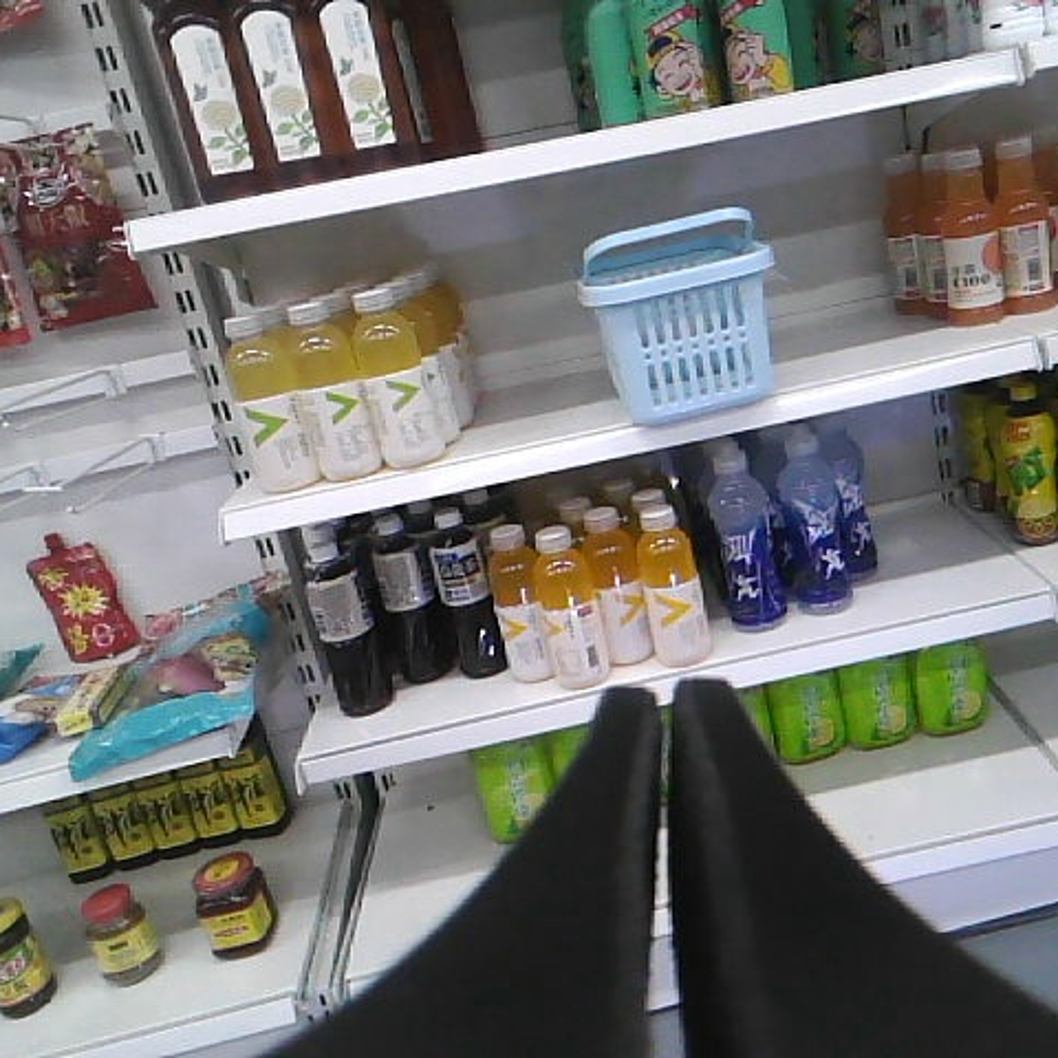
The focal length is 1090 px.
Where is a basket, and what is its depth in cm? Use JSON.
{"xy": [673, 287], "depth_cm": 105.5}
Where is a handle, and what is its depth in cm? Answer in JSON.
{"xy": [726, 214], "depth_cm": 107.0}
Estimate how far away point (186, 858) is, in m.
1.414
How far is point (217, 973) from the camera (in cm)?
122.7
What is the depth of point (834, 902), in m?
0.076
